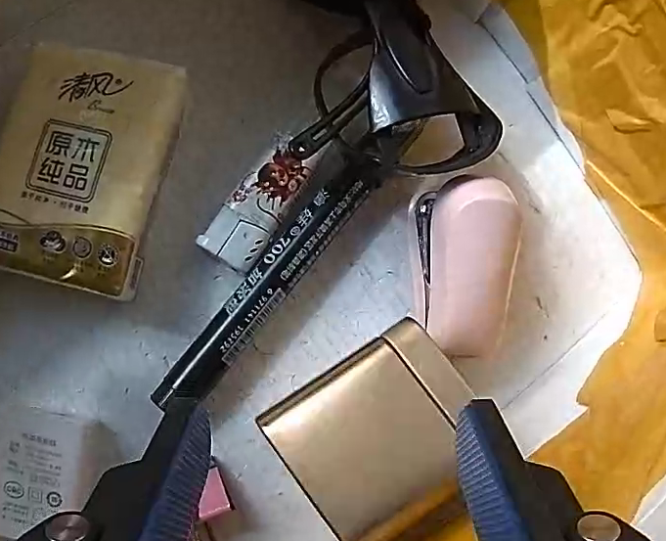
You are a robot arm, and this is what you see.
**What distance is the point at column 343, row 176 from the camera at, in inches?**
7.6

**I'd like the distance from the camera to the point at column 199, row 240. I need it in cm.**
18.6

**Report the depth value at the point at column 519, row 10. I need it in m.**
0.201

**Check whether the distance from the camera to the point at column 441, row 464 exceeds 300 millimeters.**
nope

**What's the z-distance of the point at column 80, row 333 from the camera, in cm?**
18.3

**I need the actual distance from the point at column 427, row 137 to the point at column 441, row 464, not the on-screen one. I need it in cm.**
9.9

